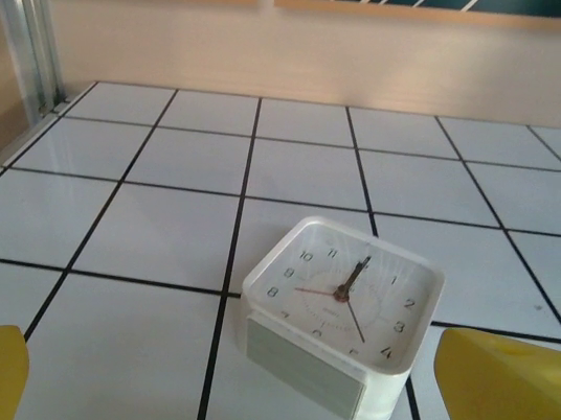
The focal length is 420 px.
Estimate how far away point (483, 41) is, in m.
0.419
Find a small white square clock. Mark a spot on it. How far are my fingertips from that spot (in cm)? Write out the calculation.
Where the fingertips would meet: pixel (230, 349), depth: about 9.4 cm
Small white square clock: pixel (343, 312), depth: about 20.2 cm
Forward = object depth - fingertip depth = 20.2 - 9.4 = 10.8 cm
Right of the fingertips: about 5.7 cm
Down from the fingertips: about 2.2 cm
Distance = sqrt(forward^2 + right^2 + down^2) = sqrt(10.8^2 + 5.7^2 + 2.2^2) = 12.4 cm
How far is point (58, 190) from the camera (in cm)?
32.6
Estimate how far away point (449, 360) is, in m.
0.090
